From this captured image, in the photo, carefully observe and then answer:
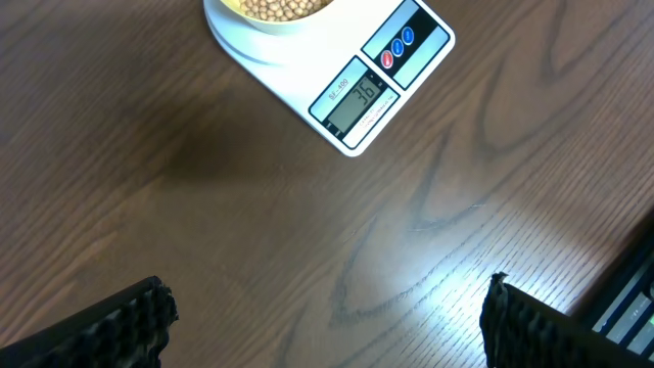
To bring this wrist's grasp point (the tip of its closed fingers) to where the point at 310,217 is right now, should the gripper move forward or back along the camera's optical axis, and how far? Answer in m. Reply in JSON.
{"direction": "forward", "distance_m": 0.216}

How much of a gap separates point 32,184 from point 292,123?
25.7cm

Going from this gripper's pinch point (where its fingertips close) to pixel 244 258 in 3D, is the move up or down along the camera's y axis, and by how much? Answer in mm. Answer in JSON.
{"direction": "down", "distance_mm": 35}

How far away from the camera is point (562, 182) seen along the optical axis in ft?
1.02

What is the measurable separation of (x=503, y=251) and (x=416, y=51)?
0.20 m

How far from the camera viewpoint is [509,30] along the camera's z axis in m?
0.32

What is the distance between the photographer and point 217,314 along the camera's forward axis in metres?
0.31

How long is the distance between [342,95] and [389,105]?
1.72 inches

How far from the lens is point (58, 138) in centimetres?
31.6

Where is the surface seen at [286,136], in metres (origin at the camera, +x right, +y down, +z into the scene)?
(-0.041, -0.046, 0.315)

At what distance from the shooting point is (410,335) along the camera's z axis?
306 mm

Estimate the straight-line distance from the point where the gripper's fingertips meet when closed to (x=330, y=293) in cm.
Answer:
22.4

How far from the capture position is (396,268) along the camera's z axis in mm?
309

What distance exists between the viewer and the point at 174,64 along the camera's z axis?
1.047 ft

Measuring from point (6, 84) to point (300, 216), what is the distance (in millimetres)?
313

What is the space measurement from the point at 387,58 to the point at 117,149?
0.883ft

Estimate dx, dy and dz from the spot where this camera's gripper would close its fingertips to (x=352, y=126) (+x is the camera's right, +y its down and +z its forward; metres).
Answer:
(0.021, -0.086, 0.204)

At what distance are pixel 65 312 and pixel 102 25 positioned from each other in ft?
0.91

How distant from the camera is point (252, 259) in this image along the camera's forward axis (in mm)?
310

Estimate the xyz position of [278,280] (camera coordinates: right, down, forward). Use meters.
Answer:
(-0.048, 0.089, 0.309)

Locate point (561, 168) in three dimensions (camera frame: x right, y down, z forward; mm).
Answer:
(221, -16, 313)

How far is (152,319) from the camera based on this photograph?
90 mm
